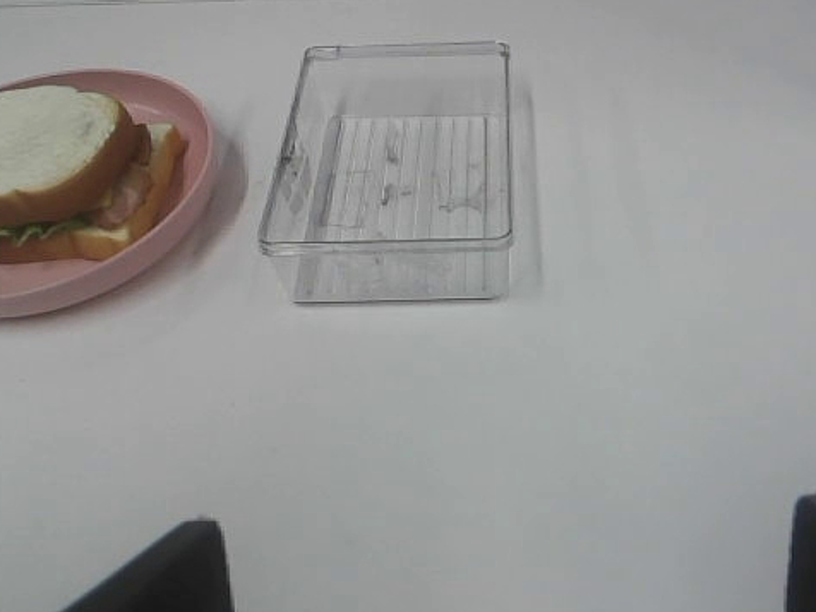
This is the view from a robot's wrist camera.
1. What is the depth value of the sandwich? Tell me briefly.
Roughly 46.6 cm from the viewpoint.
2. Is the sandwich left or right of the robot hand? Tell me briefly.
It's left for the sandwich.
